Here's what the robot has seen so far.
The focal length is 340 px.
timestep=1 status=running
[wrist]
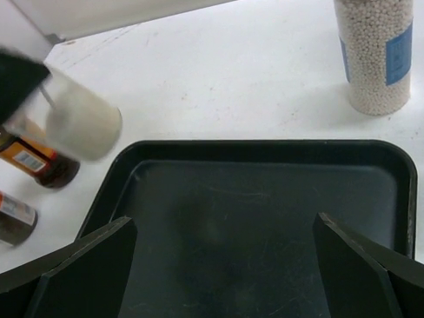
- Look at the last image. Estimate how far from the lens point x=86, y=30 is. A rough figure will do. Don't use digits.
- eighty centimetres
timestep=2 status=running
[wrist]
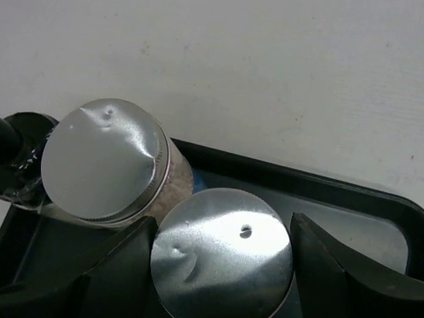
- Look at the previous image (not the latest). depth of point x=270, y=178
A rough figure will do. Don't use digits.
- thirty-five centimetres
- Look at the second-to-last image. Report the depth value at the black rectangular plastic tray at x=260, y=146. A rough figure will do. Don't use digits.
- thirty-six centimetres
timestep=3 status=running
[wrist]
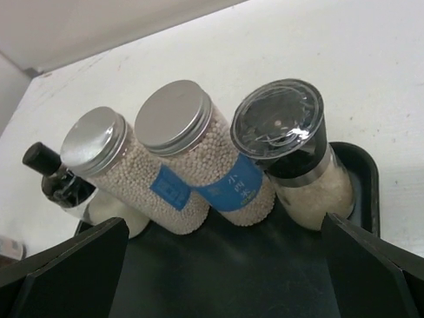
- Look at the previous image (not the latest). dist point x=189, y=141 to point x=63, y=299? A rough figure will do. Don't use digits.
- twenty-five centimetres
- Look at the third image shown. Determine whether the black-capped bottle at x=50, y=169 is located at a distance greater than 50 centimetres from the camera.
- no
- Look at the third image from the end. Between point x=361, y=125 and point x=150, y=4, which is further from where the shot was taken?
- point x=150, y=4
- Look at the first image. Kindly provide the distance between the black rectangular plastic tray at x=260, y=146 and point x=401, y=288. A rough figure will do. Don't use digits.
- twenty-nine centimetres
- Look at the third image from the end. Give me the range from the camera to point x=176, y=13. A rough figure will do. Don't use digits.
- sixty-five centimetres
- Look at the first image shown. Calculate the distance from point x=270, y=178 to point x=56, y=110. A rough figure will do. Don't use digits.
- twenty-one centimetres
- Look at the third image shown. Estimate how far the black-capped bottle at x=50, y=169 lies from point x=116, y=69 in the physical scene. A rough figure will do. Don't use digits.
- thirty-six centimetres
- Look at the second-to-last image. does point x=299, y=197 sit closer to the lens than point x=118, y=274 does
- no
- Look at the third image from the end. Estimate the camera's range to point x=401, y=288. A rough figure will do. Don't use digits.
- seven centimetres
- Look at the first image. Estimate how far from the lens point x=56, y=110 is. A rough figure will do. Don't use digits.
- twenty-nine centimetres
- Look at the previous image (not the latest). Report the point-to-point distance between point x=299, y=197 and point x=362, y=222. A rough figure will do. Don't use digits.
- five centimetres
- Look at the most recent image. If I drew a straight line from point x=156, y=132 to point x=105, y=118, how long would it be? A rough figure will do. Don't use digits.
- six centimetres
